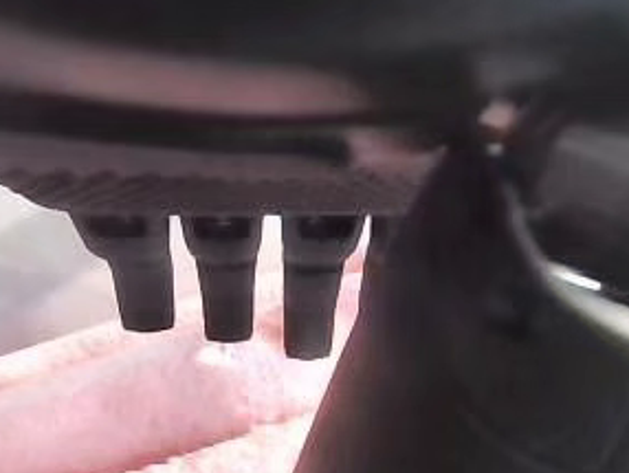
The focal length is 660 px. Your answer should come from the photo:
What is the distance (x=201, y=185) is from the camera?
3.08 inches

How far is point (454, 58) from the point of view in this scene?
0.192 feet

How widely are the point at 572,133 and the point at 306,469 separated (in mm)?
48

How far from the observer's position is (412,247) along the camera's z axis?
66 millimetres

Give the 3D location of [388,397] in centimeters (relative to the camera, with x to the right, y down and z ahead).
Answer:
(0.8, 1.6, 6.6)

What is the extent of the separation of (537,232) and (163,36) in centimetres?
3.6

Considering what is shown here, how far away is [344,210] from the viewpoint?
3.18 inches

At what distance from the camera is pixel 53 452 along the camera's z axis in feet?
0.57

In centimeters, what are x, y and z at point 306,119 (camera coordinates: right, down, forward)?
(-0.1, -1.1, 6.4)

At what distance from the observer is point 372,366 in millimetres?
68

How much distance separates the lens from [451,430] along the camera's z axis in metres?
0.06

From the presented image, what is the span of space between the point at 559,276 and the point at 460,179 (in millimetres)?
12

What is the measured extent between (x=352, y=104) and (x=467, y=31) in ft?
0.04

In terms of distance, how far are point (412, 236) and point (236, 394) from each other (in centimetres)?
13.5

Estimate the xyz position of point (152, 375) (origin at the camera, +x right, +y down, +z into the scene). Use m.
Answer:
(-0.046, 0.040, 0.184)

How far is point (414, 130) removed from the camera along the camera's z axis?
64 mm

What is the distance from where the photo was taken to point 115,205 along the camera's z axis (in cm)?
8.7
